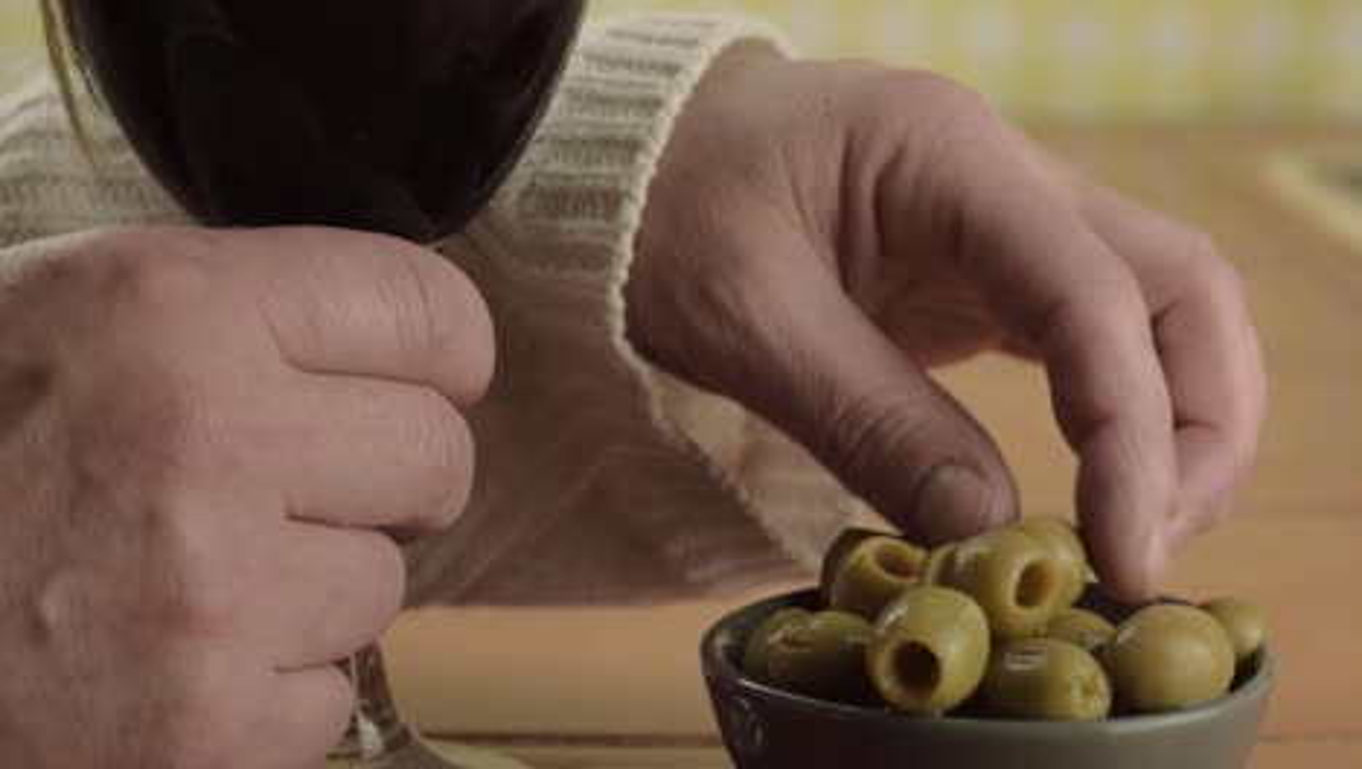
(1) How long is the pile of olive at (993, 636) from one end to the other?
[a] 0.15 m
[b] 0.09 m
Solution: b
(2) Is the width of the green olive at (1168, 659) above 0.03 m?
[a] No
[b] Yes
Solution: a
(3) camera to the green olive at (1168, 659) distance pls
[a] 0.41 m
[b] 0.68 m
Solution: b
